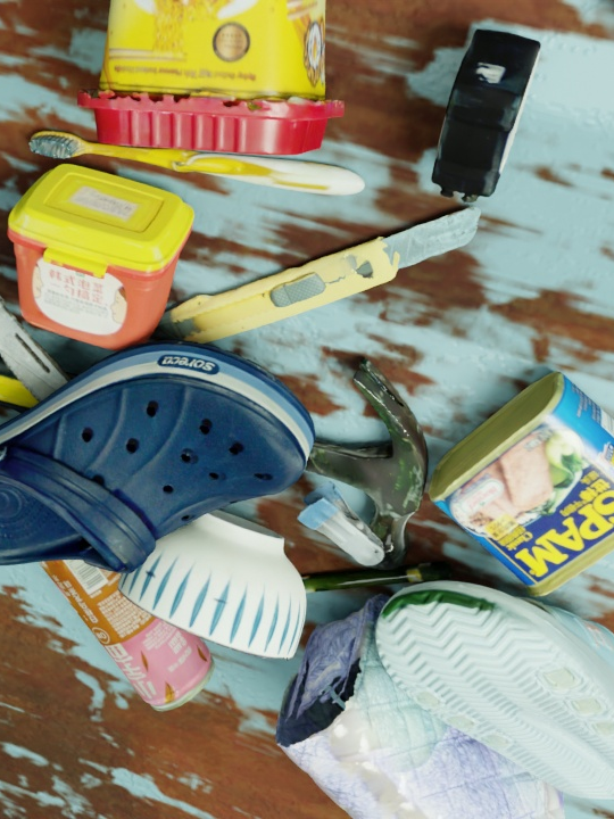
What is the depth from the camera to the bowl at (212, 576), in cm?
64.1
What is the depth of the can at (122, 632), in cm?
70.9
